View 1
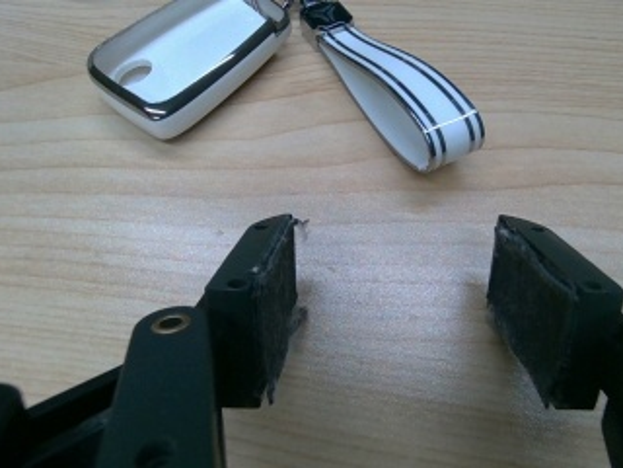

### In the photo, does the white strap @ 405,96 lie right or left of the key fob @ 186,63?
right

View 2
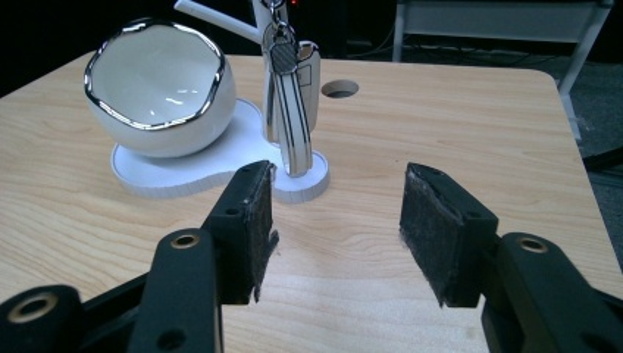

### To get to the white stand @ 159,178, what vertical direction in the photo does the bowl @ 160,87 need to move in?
down

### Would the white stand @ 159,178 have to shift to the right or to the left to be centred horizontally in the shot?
right

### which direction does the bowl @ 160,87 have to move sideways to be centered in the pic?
right

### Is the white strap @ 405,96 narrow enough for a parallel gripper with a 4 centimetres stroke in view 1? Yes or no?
yes

